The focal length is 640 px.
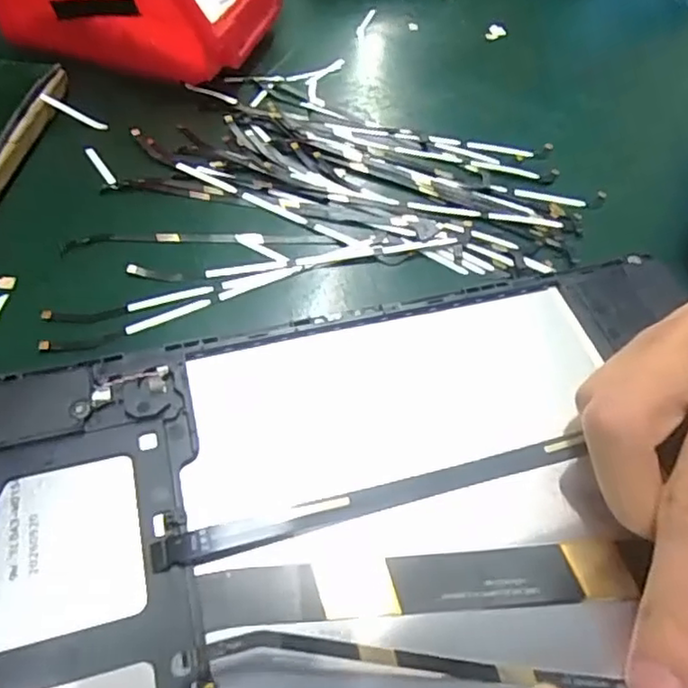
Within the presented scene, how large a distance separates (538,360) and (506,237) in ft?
0.235

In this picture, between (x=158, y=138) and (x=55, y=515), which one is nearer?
(x=55, y=515)

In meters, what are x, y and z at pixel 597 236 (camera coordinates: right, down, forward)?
(0.110, -0.047, 0.278)

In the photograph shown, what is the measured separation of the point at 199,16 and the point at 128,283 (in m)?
0.134

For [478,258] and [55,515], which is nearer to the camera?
[55,515]

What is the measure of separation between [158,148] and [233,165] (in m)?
0.037

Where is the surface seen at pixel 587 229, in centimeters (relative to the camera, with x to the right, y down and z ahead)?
(10.7, -5.1, 28.0)

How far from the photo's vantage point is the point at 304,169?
0.287 m

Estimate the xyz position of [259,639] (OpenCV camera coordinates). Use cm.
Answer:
(-1.9, 6.5, 14.7)

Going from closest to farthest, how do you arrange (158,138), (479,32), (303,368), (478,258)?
(303,368), (478,258), (158,138), (479,32)

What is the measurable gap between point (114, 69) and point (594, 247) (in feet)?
0.836

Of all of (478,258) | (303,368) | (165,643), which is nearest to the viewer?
(165,643)

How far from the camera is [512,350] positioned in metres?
0.221

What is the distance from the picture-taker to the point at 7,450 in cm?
17.4

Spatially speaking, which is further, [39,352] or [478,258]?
[478,258]

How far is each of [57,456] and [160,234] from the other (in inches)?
4.41

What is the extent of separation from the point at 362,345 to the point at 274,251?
0.068 m

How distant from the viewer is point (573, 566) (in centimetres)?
17.2

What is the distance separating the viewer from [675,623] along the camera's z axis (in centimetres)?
14.9

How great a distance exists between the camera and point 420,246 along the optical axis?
26.4 cm

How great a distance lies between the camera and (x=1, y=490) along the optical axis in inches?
6.64

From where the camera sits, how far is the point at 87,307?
23.5cm

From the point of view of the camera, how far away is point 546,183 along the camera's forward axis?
0.296 metres
